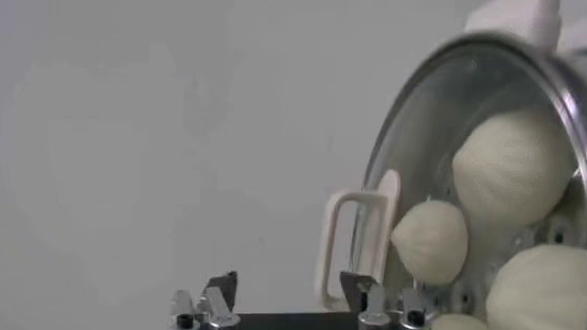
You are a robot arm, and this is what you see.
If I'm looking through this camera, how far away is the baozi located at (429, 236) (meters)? Its depth is about 0.303 m.
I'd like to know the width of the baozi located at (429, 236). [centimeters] Maybe 6.2 cm.
